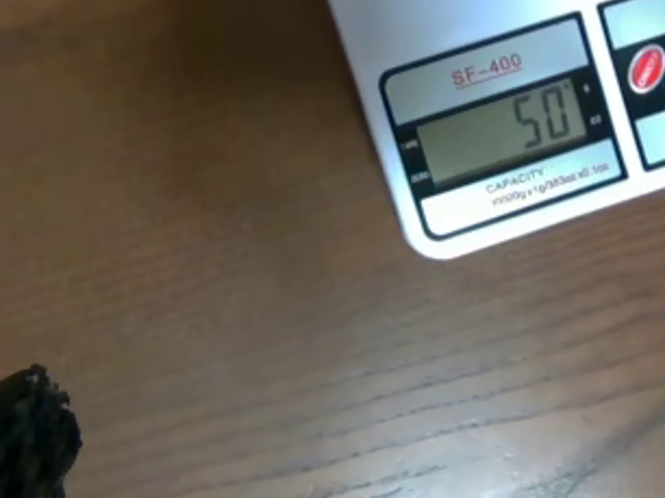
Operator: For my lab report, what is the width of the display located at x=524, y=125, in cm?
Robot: 2.0 centimetres
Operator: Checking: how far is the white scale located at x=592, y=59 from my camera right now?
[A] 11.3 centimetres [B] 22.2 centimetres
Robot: B
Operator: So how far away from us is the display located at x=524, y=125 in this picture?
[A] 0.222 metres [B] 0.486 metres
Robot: A
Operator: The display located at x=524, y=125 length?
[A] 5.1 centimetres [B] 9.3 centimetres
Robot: A
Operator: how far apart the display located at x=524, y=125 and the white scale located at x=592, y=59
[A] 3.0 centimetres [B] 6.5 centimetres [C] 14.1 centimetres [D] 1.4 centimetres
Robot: A
